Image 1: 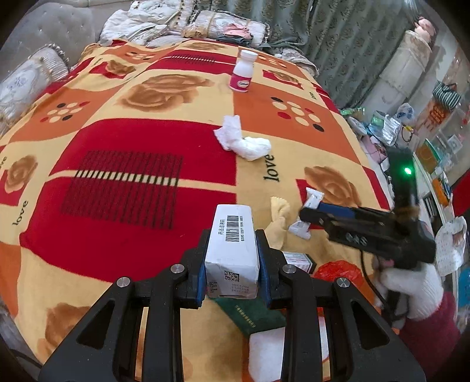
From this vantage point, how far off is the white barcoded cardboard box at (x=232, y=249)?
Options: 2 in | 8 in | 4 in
4 in
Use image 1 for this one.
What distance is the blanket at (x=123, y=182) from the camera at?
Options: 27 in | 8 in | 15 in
8 in
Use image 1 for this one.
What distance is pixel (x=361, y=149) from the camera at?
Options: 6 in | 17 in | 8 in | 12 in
17 in
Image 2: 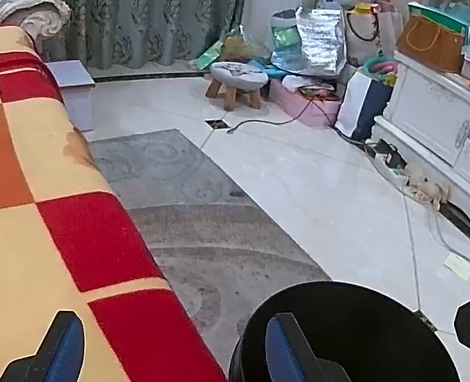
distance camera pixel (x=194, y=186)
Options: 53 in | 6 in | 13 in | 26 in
53 in
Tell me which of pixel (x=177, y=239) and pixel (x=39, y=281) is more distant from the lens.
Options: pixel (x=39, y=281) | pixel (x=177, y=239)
pixel (x=177, y=239)
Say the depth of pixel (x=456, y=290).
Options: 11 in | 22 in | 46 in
46 in
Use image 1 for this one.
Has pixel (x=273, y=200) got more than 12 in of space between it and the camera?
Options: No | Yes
No
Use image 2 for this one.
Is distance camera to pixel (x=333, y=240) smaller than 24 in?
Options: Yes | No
No
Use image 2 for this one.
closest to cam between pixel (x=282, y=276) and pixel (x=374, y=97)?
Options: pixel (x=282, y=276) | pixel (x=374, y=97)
pixel (x=282, y=276)
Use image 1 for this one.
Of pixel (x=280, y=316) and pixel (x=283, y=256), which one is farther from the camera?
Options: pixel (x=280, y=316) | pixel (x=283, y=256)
pixel (x=280, y=316)
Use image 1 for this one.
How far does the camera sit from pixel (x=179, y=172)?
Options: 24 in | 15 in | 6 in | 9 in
9 in
